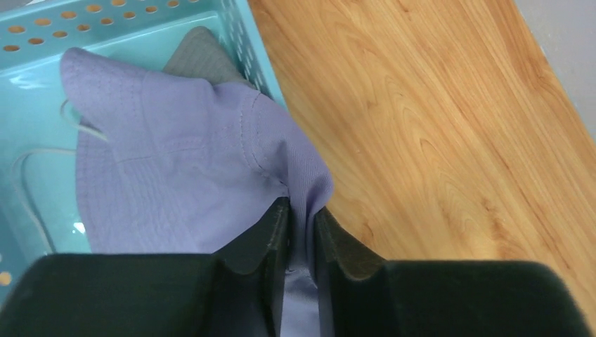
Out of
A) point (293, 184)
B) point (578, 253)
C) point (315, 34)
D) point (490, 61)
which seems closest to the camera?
point (293, 184)

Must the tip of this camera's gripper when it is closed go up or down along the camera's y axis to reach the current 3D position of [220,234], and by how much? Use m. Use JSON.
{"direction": "down", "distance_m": 0.022}

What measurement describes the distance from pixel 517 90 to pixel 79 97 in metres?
0.351

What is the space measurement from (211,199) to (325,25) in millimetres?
167

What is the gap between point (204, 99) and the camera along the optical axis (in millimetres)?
175

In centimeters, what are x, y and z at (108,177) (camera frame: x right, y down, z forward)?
(-13.7, 0.4, 21.2)

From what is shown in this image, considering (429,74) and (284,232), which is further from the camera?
(429,74)

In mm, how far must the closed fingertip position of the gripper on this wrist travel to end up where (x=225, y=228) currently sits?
65

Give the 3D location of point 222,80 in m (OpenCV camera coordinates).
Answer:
(-0.052, -0.058, 0.193)

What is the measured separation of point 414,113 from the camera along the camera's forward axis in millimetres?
264

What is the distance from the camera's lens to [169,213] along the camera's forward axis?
0.204 m

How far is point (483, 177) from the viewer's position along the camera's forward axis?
0.912 ft

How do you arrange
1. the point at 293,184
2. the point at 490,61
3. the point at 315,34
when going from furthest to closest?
the point at 490,61 > the point at 315,34 > the point at 293,184

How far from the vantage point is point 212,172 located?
0.184 metres

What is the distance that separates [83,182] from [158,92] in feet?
0.311

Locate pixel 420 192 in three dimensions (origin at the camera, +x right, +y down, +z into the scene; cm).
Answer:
(10.4, 1.8, 26.8)

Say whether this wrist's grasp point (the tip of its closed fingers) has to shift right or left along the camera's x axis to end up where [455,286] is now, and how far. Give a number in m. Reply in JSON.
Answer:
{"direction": "right", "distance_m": 0.017}

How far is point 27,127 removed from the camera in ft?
0.691

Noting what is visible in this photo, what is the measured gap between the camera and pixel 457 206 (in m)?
0.275

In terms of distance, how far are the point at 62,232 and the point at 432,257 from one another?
298 mm

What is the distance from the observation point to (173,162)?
193 millimetres

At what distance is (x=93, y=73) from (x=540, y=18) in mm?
356

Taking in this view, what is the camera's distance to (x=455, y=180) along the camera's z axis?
273mm

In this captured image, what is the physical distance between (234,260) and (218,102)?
118 millimetres

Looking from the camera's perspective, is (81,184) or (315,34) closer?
(81,184)

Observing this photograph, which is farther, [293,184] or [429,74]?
[429,74]

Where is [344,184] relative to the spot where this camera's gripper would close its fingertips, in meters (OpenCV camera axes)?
(0.035, -0.007, 0.106)
